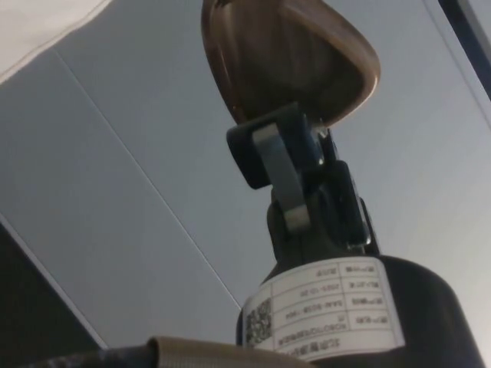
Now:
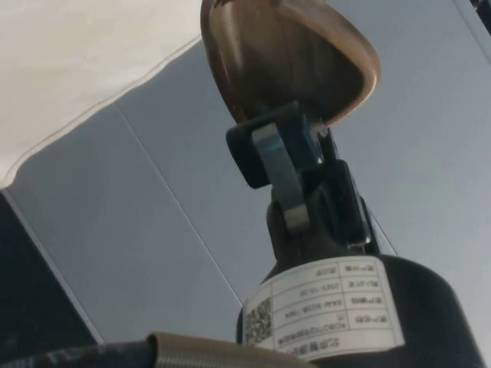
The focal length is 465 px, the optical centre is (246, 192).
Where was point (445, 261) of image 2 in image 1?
[382, 192]
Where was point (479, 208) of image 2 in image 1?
[412, 141]
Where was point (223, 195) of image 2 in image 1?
[172, 138]
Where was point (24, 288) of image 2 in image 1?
out of view
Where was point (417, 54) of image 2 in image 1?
out of view
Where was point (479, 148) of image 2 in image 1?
[413, 84]
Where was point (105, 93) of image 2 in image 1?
[44, 36]
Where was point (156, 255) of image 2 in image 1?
[108, 201]
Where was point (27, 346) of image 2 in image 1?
out of view
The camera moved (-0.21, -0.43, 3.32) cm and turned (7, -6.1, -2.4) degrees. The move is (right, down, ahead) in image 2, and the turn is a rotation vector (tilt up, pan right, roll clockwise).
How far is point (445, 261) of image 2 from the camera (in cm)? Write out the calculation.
In image 1: (382, 192)
Lens distortion: small
Corrected for the turn = (382, 192) rotated by (-7, 6.1, 2.4) degrees = (438, 257)
Parallax in x = 438 - 445 = -7 px, too small to triangulate
Depth ≈ 121.3 cm
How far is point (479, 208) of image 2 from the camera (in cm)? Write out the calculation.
In image 1: (412, 141)
Lens distortion: small
Corrected for the turn = (412, 141) rotated by (-7, 6.1, 2.4) degrees = (470, 205)
Parallax in x = 470 - 479 = -9 px, too small to triangulate
Depth ≈ 116.6 cm
